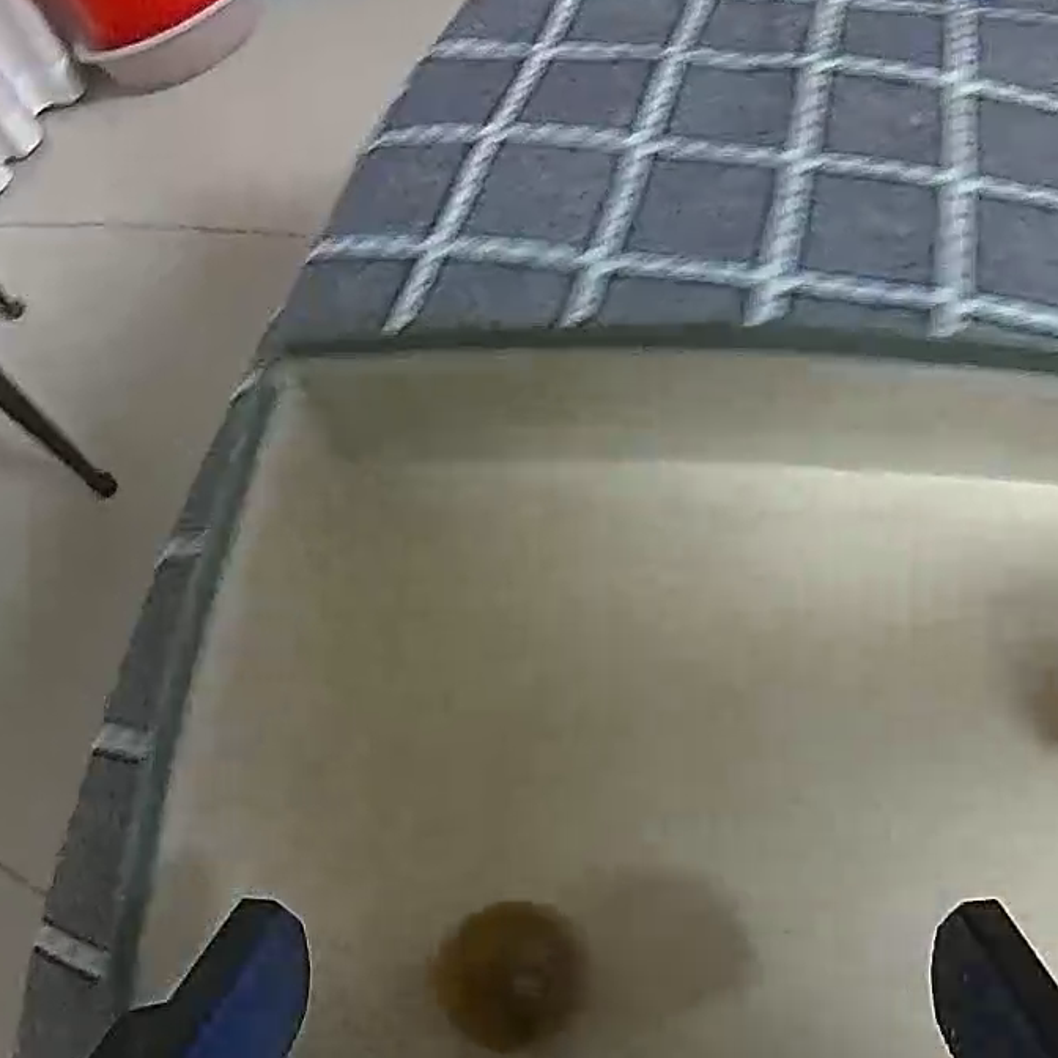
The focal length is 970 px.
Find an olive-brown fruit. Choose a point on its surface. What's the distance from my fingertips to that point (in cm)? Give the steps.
Where the fingertips would meet: pixel (615, 904), depth: about 13.1 cm
Olive-brown fruit: pixel (514, 973), depth: about 12.9 cm
Forward = object depth - fingertip depth = 12.9 - 13.1 = -0.2 cm
Right of the fingertips: about -1.4 cm
Down from the fingertips: about 1.0 cm
Distance = sqrt(forward^2 + right^2 + down^2) = sqrt((-0.2)^2 + (-1.4)^2 + 1.0^2) = 1.7 cm
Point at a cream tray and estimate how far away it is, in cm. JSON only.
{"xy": [764, 458], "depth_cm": 17.7}
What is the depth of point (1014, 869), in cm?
14.5
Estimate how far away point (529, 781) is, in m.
0.160
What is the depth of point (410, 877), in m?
0.156
